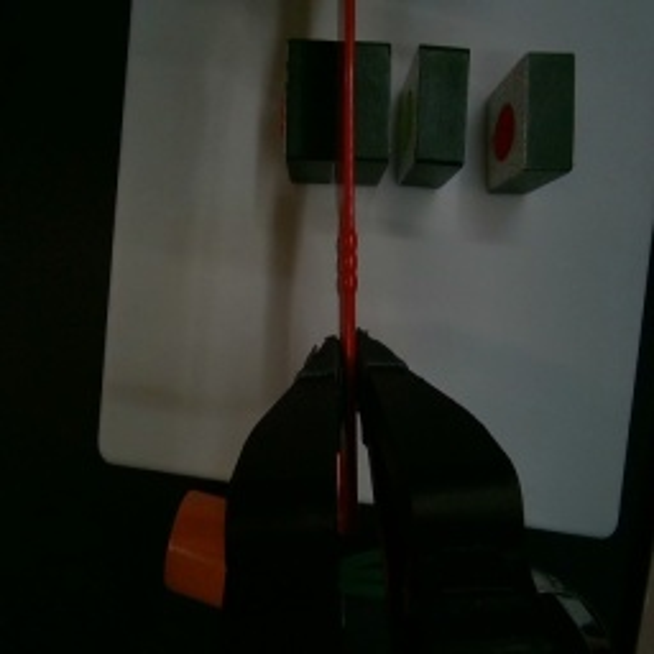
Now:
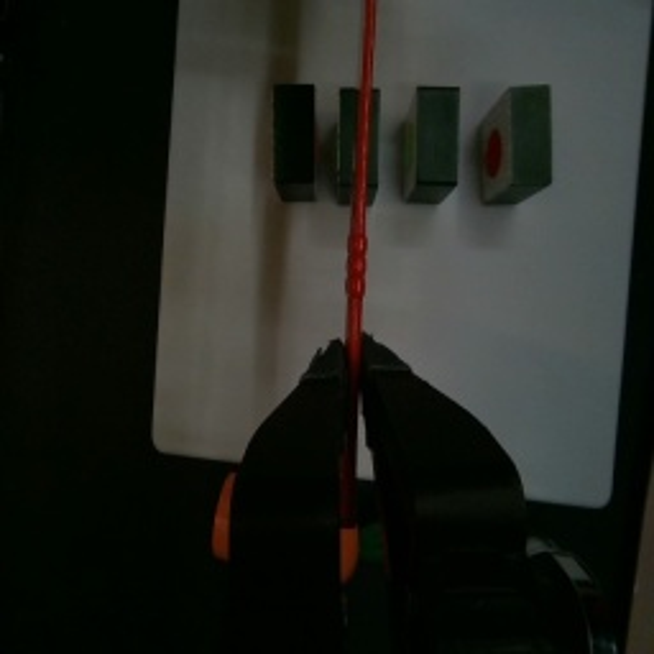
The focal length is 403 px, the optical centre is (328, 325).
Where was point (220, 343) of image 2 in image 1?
[182, 339]
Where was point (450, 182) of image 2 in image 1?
[456, 162]
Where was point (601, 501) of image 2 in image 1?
[608, 532]
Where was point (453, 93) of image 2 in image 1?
[462, 55]
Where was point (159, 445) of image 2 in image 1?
[109, 454]
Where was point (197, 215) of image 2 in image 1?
[157, 188]
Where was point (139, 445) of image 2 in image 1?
[85, 453]
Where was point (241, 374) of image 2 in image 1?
[205, 375]
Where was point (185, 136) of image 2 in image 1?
[143, 93]
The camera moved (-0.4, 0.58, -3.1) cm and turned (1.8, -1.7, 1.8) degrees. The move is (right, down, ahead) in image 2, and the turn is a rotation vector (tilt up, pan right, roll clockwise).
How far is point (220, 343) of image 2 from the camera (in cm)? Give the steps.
In image 1: (182, 339)
Lens distortion: small
With the camera's turn undone = (182, 339) rotated by (-1.8, 1.7, -1.8) degrees = (196, 356)
Shift in x = 196 - 220 = -24 px
Pixels from centre = 196 - 328 = -132 px
Depth = (focal length * move right - pixels from centre * move ahead) / shift = (403 * (-0.4) - (-132) * (-3.1)) / (-24) = (-161.2 - 409.2) / (-24) = -570.4 / (-24) = 23.8 cm
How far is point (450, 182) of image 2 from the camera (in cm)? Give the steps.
In image 1: (456, 162)
Lens distortion: small, but non-square pixels can throw off triangulation
Estimated depth ≈ 19.1 cm
